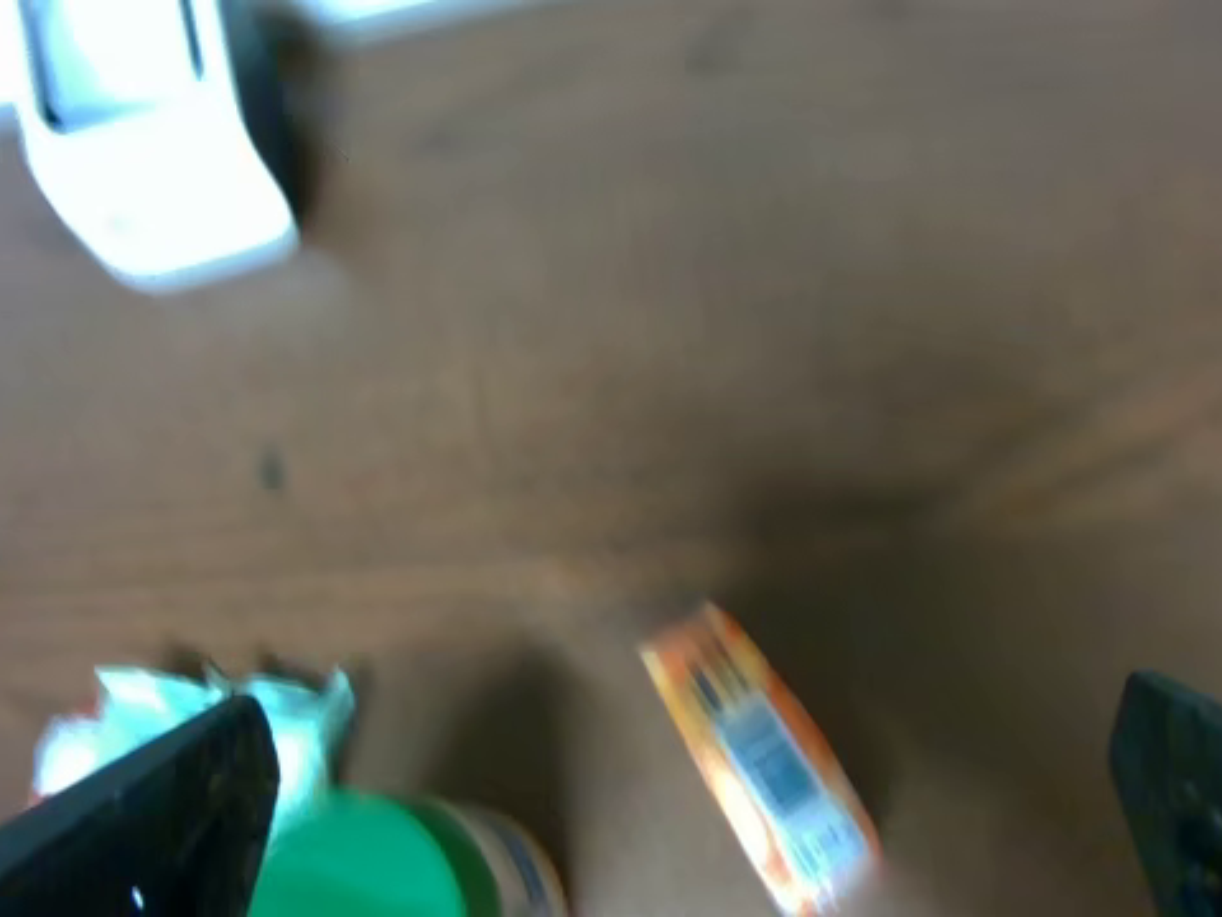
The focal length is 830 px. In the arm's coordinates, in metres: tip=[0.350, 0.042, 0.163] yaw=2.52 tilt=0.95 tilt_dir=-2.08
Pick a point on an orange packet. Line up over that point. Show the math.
Orange packet: at (767, 762)
Spot straight below the gripper: (751, 839)
Offset right in the picture ≈ 0.004 m
Offset up in the picture ≈ 0.017 m
Picture right, in the arm's axes = (cos(yaw), sin(yaw)) = (cos(2.52), sin(2.52)) = (-0.813, 0.582)
Picture up, in the arm's axes = (-sin(yaw), cos(yaw)) = (-0.582, -0.813)
Move = offset right · picture right + offset up · picture up = 0.004 · (-0.813, 0.582) + 0.017 · (-0.582, -0.813) = (-0.013, -0.011) m
Goal = tip + move = (0.350, 0.042) + (-0.013, -0.011) = (0.337, 0.031) m
Distance to move = √((-0.013)² + (-0.011)²) = 0.017 m
Lined up already (within 0.02 m)? 0.017 < 0.02, so yes
